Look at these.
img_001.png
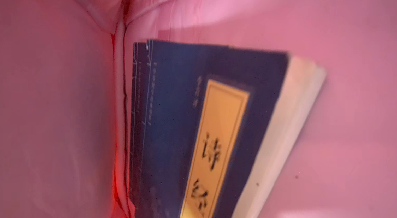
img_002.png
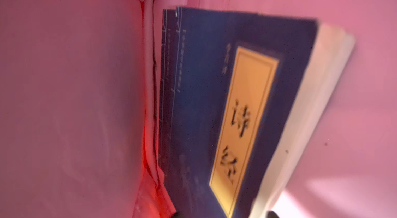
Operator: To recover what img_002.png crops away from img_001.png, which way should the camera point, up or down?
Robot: up
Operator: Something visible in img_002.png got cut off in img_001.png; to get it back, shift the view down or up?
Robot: down
